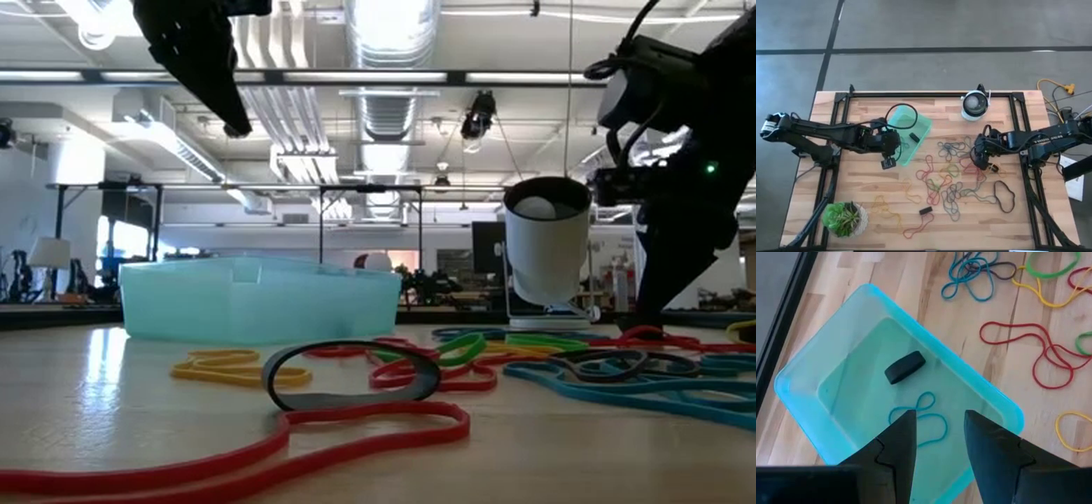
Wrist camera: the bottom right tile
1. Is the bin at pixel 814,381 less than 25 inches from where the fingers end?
yes
